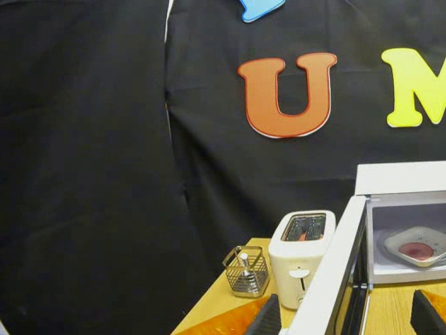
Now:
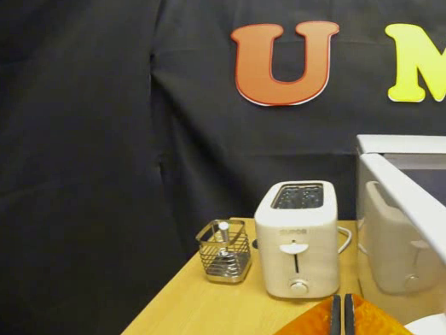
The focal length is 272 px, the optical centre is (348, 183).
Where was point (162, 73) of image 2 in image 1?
[178, 110]
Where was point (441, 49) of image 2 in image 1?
[436, 71]
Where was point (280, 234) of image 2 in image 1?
[288, 262]
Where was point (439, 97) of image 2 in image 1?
[436, 120]
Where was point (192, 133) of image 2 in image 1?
[212, 164]
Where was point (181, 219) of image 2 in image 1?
[207, 242]
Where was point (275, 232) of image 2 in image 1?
[283, 261]
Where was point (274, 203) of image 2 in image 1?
[285, 232]
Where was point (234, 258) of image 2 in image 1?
[255, 277]
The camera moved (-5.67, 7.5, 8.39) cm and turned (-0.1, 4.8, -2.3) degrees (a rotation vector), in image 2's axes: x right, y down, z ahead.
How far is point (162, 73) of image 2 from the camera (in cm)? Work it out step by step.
In image 1: (178, 110)
Lens distortion: too large to triangulate
Depth by eye: about 63.3 cm
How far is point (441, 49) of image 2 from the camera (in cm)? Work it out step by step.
In image 1: (436, 71)
Lens distortion: too large to triangulate
Depth by eye: about 75.7 cm
